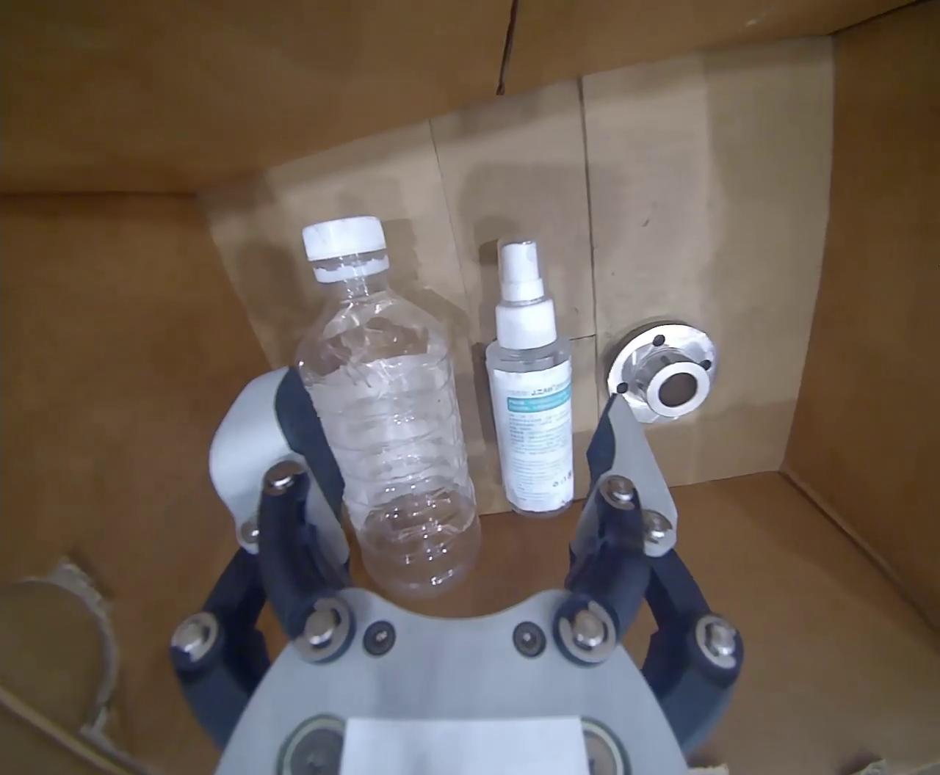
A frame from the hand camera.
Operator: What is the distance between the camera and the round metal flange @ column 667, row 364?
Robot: Roughly 16.4 cm from the viewpoint.
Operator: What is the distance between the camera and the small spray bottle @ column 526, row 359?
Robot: Roughly 15.6 cm from the viewpoint.
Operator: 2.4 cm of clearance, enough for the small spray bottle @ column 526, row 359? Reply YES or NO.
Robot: NO
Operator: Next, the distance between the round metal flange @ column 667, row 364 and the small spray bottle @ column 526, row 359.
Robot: ~6.9 cm
